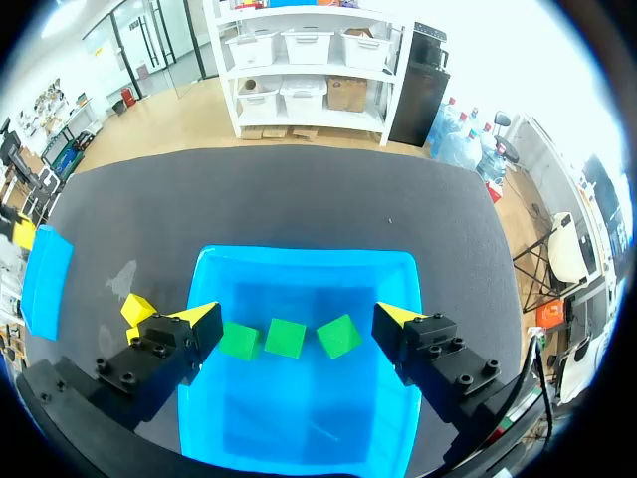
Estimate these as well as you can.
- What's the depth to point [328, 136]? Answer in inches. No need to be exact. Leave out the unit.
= 54
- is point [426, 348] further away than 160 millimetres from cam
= nope
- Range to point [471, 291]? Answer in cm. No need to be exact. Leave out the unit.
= 20
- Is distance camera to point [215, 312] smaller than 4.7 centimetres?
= nope
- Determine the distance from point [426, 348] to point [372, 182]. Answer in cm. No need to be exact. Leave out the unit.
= 24
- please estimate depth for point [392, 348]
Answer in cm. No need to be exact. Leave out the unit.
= 9
